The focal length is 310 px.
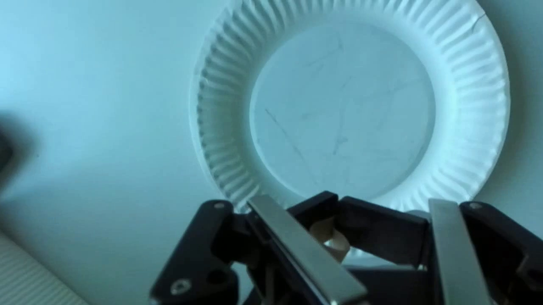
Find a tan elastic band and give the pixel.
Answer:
(340,242)

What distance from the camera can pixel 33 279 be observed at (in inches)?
12.41

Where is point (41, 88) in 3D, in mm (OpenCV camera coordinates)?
(-205, -59, 276)

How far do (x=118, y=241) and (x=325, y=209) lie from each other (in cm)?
25.5

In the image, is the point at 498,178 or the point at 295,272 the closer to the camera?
the point at 295,272

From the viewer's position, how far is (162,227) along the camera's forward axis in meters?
0.298

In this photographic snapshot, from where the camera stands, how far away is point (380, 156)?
0.798 ft

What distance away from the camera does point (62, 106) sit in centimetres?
27.8

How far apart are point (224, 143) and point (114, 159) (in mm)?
111

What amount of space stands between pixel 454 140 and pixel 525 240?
14.5 centimetres

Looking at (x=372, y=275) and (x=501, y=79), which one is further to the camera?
(x=501, y=79)

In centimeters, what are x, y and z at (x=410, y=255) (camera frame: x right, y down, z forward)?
(5.3, 3.9, 12.1)

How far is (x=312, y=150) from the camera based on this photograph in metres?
0.251

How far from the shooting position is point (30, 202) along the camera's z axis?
1.027 ft

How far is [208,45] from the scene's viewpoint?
8.86 inches

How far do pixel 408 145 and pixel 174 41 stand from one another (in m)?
0.198

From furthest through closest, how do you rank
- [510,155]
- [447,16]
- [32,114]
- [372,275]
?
[32,114] → [510,155] → [447,16] → [372,275]

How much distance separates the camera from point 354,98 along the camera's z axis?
0.233 meters
